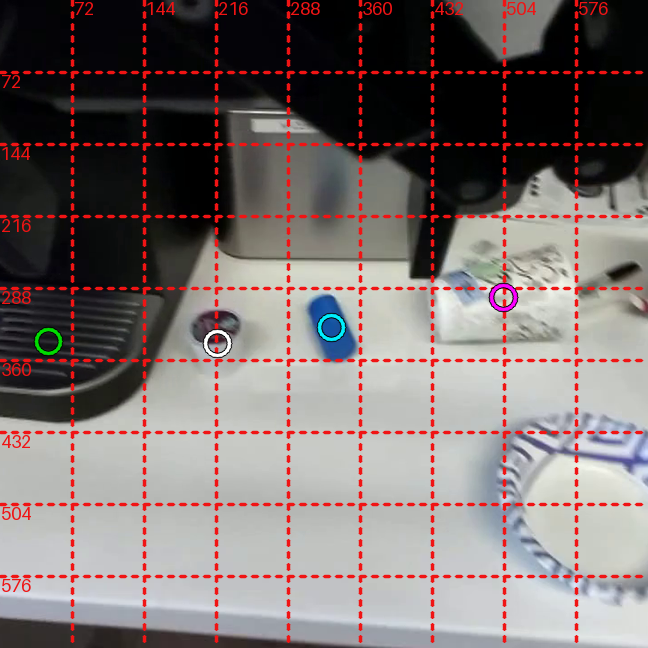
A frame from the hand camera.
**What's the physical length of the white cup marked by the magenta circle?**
5.0 in

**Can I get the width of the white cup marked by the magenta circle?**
3.0 in

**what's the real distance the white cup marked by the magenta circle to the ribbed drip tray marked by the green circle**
14.8 in

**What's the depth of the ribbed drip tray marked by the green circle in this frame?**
20.8 in

